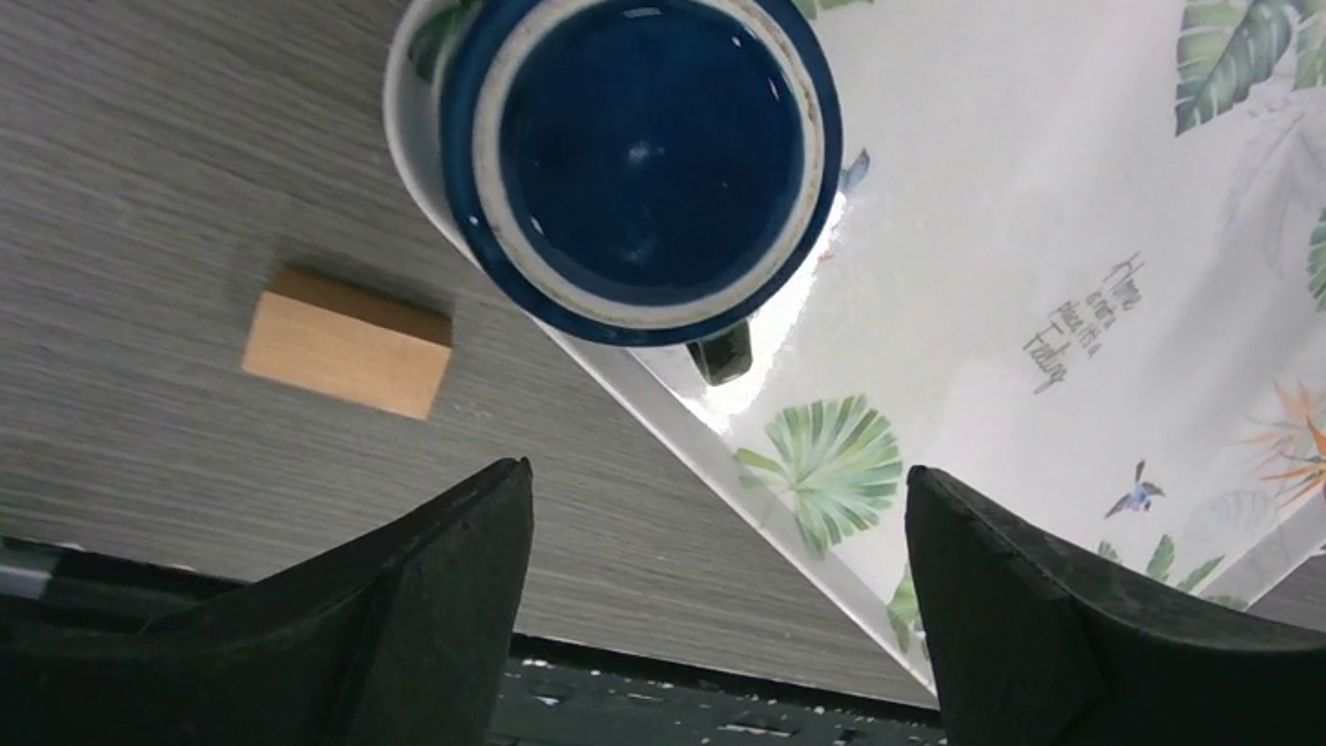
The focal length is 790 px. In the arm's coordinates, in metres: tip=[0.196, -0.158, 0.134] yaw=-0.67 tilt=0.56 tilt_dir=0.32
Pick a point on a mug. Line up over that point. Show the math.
Mug: pixel (613, 115)
Spot straight below the gripper: (598, 307)
Error right in the picture ≈ -0.009 m
Error up in the picture ≈ 0.064 m
Picture right, in the arm's axes = (cos(yaw), sin(yaw)) = (cos(-0.67), sin(-0.67)) = (0.784, -0.621)
Picture up, in the arm's axes = (-sin(yaw), cos(yaw)) = (0.621, 0.784)
Move = error right * picture right + error up * picture up = -0.009 * (0.784, -0.621) + 0.064 * (0.621, 0.784) = (0.033, 0.056) m
Target = tip + move = (0.196, -0.158) + (0.033, 0.056) = (0.229, -0.102) m
Distance to move = sqrt(0.033^2 + 0.056^2) = 0.065 m
Lined up to begin with (within 0.02 m)? 0.065 >= 0.02, so no
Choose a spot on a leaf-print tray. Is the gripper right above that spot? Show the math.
Leaf-print tray: pixel (1129, 314)
Spot straight below the gripper: (598, 307)
Error right in the picture ≈ 0.211 m
Error up in the picture ≈ -0.022 m
Picture right, in the arm's axes = (cos(yaw), sin(yaw)) = (cos(-0.67), sin(-0.67)) = (0.784, -0.621)
Picture up, in the arm's axes = (-sin(yaw), cos(yaw)) = (0.621, 0.784)
Move = error right * picture right + error up * picture up = 0.211 * (0.784, -0.621) + (-0.022) * (0.621, 0.784) = (0.152, -0.148) m
Target = tip + move = (0.196, -0.158) + (0.152, -0.148) = (0.348, -0.306) m
Distance to move = sqrt(0.152^2 + (-0.148)^2) = 0.212 m
Lined up (within 0.02 m)? 0.212 >= 0.02, so no
